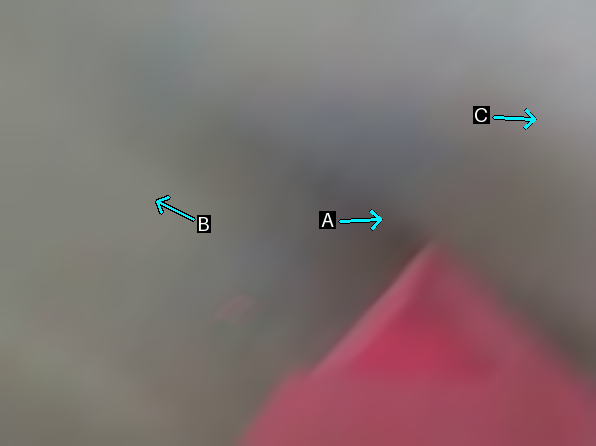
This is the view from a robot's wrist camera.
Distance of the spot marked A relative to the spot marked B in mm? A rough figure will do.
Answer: 63
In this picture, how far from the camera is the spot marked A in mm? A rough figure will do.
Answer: 241
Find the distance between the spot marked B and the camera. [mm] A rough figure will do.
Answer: 254
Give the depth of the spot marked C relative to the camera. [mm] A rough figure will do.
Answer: 227
